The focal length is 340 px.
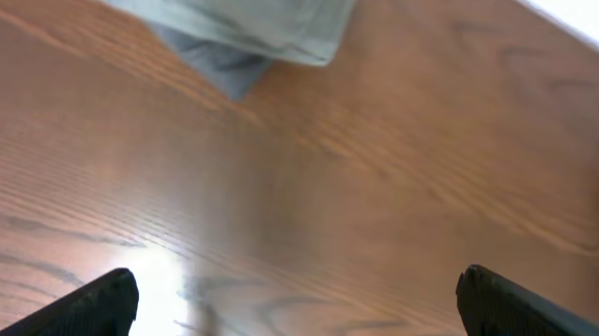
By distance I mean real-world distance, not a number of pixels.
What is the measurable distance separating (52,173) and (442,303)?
1.774 ft

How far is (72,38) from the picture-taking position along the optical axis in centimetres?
38.0

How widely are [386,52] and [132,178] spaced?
376 millimetres

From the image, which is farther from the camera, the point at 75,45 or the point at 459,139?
the point at 459,139

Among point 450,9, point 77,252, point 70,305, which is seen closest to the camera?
point 70,305

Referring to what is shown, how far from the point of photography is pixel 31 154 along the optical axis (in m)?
0.368

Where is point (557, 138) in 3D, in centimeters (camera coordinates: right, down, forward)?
(43.4, -5.0, 56.6)

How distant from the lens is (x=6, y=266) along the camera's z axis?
0.361 m

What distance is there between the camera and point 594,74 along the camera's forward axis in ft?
1.931

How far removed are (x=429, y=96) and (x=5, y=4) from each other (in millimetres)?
535

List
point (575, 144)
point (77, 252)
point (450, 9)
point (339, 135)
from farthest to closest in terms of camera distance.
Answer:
1. point (575, 144)
2. point (450, 9)
3. point (339, 135)
4. point (77, 252)

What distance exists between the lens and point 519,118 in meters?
0.545

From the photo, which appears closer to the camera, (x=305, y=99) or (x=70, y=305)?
(x=70, y=305)

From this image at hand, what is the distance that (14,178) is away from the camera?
36.4 cm

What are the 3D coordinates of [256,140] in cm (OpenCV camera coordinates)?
(-5.5, -3.5, 43.4)

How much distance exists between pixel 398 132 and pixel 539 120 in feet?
0.868

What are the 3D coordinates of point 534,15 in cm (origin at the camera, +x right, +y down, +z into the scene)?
(38.9, -25.3, 55.4)

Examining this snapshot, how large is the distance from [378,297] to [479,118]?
0.313 metres

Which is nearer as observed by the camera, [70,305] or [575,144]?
[70,305]

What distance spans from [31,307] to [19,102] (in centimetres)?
22.4

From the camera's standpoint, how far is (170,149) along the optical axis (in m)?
0.406

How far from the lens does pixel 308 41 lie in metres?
0.381

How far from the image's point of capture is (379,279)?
477mm
